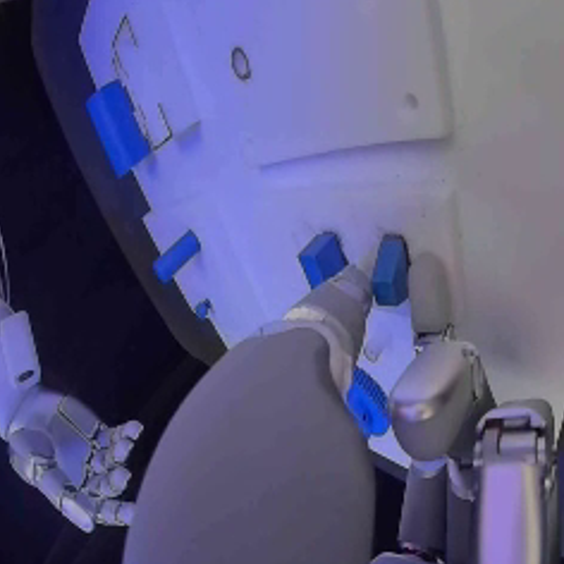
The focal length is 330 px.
* **the small blue peg at (x=388, y=268) to the board at (x=483, y=13) dist:** 0.077 m
* **the spot at pixel (x=252, y=72) to the spot at pixel (x=498, y=139) dist:** 0.104 m
* **the spot at pixel (x=491, y=15) to the spot at pixel (x=309, y=261) dist:** 0.104 m
* **the spot at pixel (x=393, y=285) to the spot at pixel (x=555, y=204) dist:** 0.061 m
* **farther target (the small blue peg at (x=388, y=268), the spot at pixel (x=498, y=139)):** the small blue peg at (x=388, y=268)
* **distance from camera to the board at (x=483, y=13):** 0.070 m
* **depth of the spot at pixel (x=555, y=204):** 0.076 m
* **deeper of the spot at pixel (x=309, y=261) and the spot at pixel (x=393, y=285):** the spot at pixel (x=309, y=261)
